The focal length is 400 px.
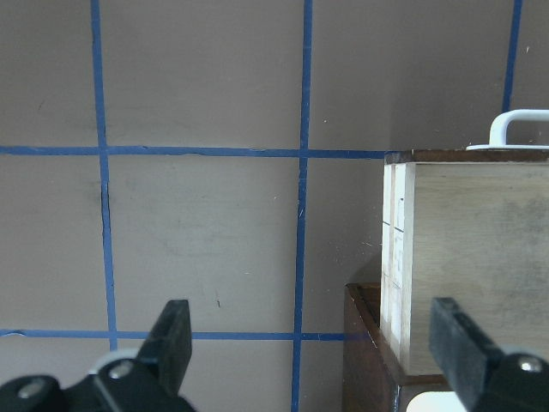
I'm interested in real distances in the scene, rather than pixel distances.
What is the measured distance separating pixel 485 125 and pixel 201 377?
478mm

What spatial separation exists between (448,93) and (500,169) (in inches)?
5.56

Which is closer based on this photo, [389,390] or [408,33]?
[389,390]

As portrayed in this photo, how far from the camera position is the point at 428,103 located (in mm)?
474

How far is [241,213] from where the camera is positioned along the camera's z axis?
49.2 centimetres

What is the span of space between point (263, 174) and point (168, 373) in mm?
378

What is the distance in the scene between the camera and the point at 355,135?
1.570 feet

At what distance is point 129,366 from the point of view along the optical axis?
0.328 ft

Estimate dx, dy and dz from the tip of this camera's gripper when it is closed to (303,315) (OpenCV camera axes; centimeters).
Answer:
(1.6, 10.3, 35.7)

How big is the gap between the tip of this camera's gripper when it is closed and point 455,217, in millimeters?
268

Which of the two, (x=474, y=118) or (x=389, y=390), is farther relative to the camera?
(x=474, y=118)

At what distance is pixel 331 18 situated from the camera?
1.494ft

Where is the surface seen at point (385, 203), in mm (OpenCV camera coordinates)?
(99, -1, 382)

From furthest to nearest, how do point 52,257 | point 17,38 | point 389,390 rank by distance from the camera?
1. point 52,257
2. point 17,38
3. point 389,390

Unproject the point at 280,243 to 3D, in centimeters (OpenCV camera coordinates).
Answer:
(-0.1, 4.7, 49.9)

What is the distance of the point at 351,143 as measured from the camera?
480 millimetres

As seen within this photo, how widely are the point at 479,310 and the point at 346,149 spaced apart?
224 mm

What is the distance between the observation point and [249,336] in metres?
0.519

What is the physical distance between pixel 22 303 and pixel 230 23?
1.412 ft

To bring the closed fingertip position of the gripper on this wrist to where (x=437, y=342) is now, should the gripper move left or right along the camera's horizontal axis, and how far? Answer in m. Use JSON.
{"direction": "right", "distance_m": 0.041}

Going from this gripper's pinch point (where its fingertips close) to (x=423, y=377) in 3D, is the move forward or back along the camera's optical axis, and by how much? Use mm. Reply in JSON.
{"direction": "forward", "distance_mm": 156}

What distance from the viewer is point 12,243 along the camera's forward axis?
0.493m

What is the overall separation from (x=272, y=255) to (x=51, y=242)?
0.895 ft

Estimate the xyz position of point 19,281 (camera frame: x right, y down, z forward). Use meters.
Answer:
(-0.330, 0.096, 0.502)

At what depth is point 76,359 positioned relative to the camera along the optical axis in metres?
0.521

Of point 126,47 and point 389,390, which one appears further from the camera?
point 126,47

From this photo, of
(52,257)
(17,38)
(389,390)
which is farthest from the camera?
(52,257)
